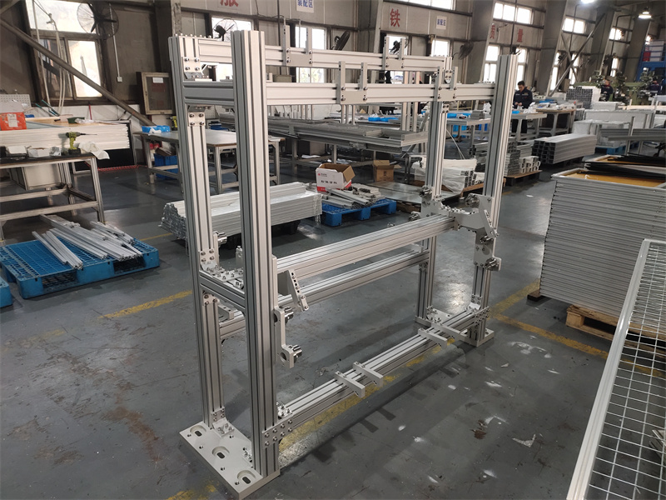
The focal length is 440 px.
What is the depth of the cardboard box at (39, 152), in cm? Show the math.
Opposite edges: (27, 152), (50, 152)
Real size ≈ 28.7 cm
Size in pixels = 50 − 27 = 23 px
Distance = focal length × real size ÷ size in pixels = 440 × 28.7 ÷ 23 = 549.0 cm
